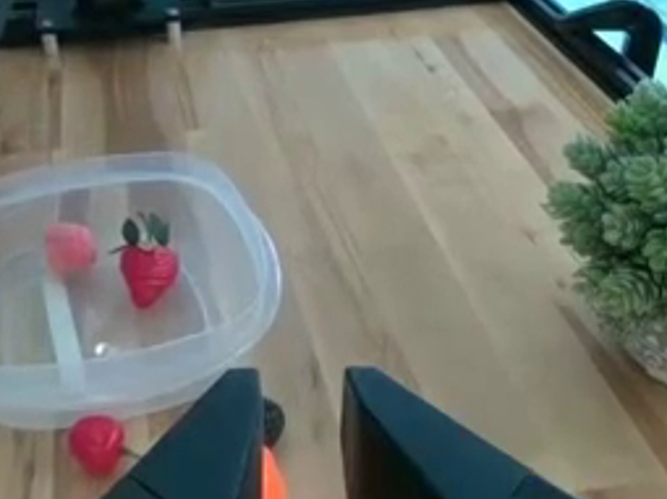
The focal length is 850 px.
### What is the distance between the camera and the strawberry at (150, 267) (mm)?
approximately 442 mm

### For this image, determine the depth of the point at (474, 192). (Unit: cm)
approximately 55.5 cm

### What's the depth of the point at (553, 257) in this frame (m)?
approximately 0.505 m

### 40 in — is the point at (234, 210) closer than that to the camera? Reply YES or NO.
YES

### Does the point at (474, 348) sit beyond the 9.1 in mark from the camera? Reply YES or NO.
YES

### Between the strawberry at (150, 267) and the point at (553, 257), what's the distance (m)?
approximately 0.230 m

